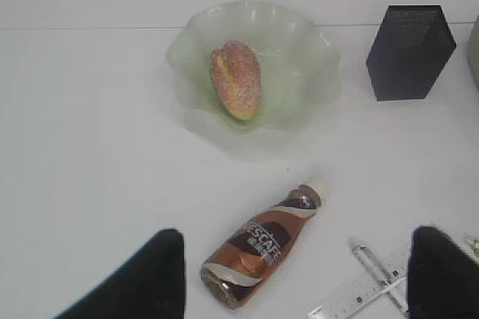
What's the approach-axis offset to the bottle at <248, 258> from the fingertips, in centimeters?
32.2cm

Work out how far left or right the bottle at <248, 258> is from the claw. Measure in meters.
Left by 0.043m

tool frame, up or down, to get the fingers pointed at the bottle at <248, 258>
Down

